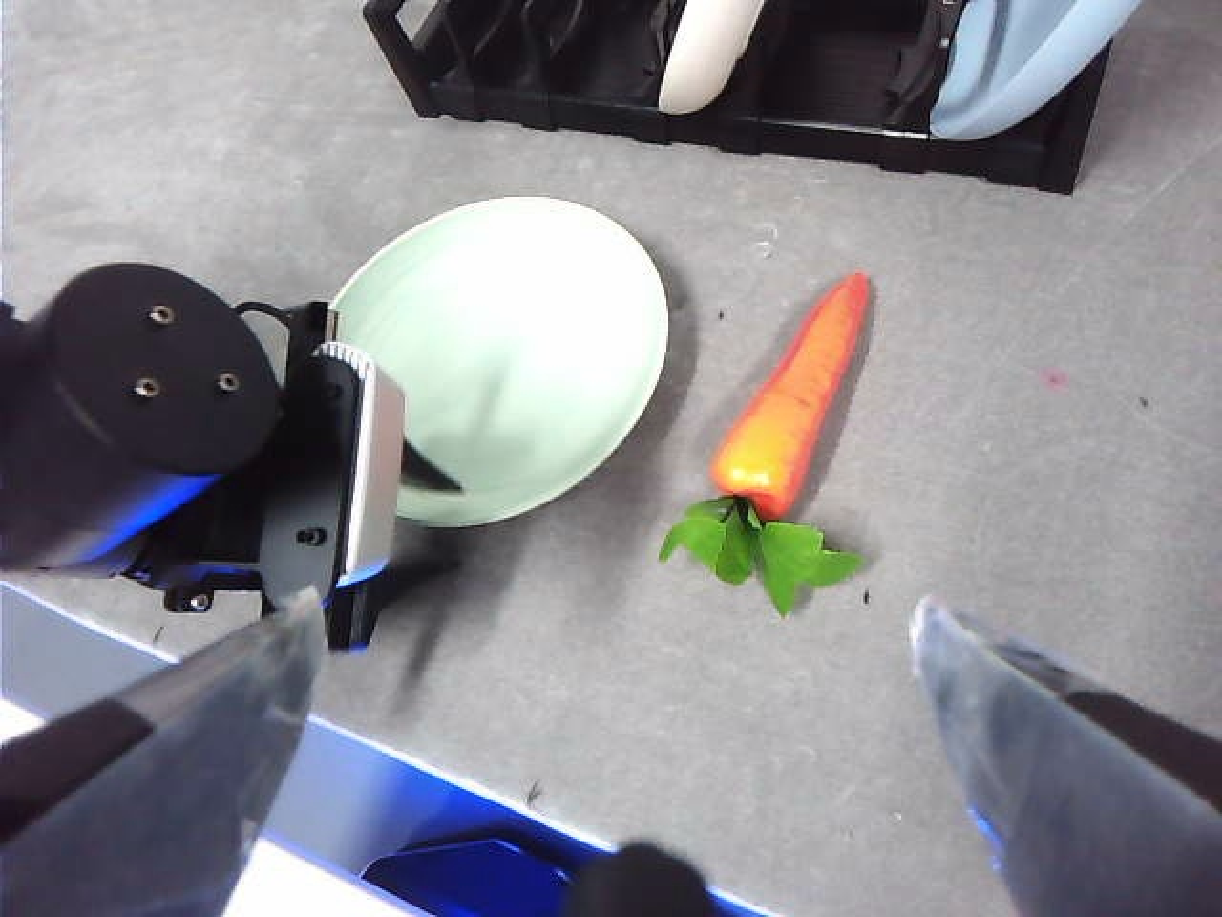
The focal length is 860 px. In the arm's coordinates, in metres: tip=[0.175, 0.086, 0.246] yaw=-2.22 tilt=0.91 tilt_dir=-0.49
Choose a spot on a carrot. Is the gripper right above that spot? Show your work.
Carrot: at (793, 392)
Where the gripper would land: (740, 822)
Error right in the picture ≈ 0.037 m
Error up in the picture ≈ 0.171 m
Picture right, in the arm's axes = (cos(yaw), sin(yaw)) = (cos(-2.22), sin(-2.22)) = (-0.605, -0.797)
Picture up, in the arm's axes = (-sin(yaw), cos(yaw)) = (0.797, -0.605)
Move = error right × picture right + error up × picture up = 0.037 × (-0.605, -0.797) + 0.171 × (0.797, -0.605) = (0.114, -0.133) m
New position = tip + move = (0.175, 0.086) + (0.114, -0.133) = (0.289, -0.047) m
Distance to move = √(0.114² + (-0.133)²) = 0.175 m
Lined up (within 0.02 m)? 0.175 ≥ 0.02, so no
